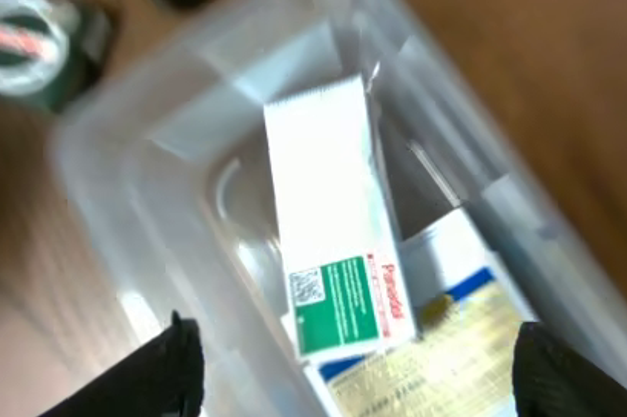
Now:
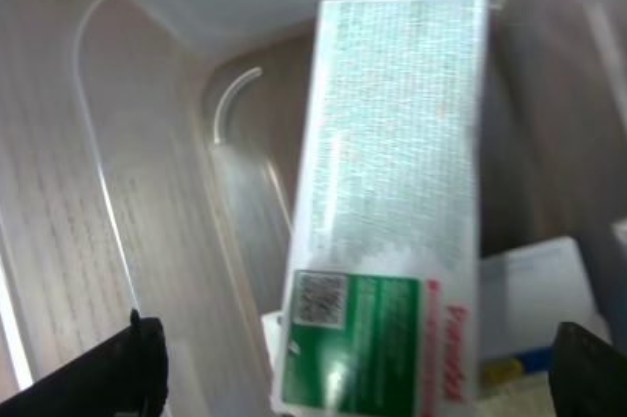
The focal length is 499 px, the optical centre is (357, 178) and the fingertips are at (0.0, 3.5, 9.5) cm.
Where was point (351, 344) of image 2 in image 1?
[332, 305]
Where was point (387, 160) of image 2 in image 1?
[324, 190]
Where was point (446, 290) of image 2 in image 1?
[379, 256]
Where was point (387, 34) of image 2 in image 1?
[307, 113]
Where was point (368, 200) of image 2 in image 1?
[318, 218]
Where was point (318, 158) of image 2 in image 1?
[281, 200]
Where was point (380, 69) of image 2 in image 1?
[309, 135]
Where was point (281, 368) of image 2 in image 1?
[296, 337]
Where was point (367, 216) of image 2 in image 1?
[320, 229]
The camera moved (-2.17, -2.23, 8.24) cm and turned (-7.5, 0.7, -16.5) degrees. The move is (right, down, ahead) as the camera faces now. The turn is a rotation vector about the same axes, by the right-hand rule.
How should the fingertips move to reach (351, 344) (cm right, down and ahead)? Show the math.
Match in image 1: (332, 305)
Lens distortion: small
With the camera's turn undone = (332, 305) rotated by (7.5, -0.7, 16.5) degrees = (302, 225)
Parallax in y = 225 - 344 = -119 px
Pixels from centre = 225 - 178 = 47 px
Depth = (focal length * move down - pixels from centre * move ahead) / parallax = (499 * (-2.23) - 47 * 8.24) / (-119) = (-1112.77 - 387.28) / (-119) = -1500.05 / (-119) = 12.6 cm
Right of the camera = (x - centre x) * depth / focal length = (351 - 357) * 12.6 / 499 = -0.2 cm
Down from the camera = (y - centre y) * depth / focal length = (344 - 178) * 12.6 / 499 = 4.2 cm
From the fingertips = (right, down, depth) - fingertips = (-0.2, 4.2, 12.6) - (0.0, 3.5, 9.5) = (-0.2, 0.7, 3.1) cm
Between the fingers? no
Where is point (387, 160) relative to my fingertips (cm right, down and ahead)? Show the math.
Match in image 1: (324, 190)
Lens distortion: small
With the camera's turn undone = (324, 190) rotated by (7.5, -0.7, 16.5) degrees = (325, 115)
Parallax in x = 325 - 387 = -62 px
Pixels from centre = 325 - 357 = -32 px
Depth = (focal length * move right - pixels from centre * move ahead) / parallax = (499 * (-2.17) - (-32) * 8.24) / (-62) = (-1082.83 - (-263.68)) / (-62) = -819.15 / (-62) = 13.2 cm
Right of the camera = (x - centre x) * depth / focal length = (387 - 357) * 13.2 / 499 = 0.8 cm
Down from the camera = (y - centre y) * depth / focal length = (160 - 178) * 13.2 / 499 = -0.5 cm
From the fingertips = (right, down, depth) - fingertips = (0.8, -0.5, 13.2) - (0.0, 3.5, 9.5) = (0.8, -4.0, 3.7) cm
Between the fingers? no
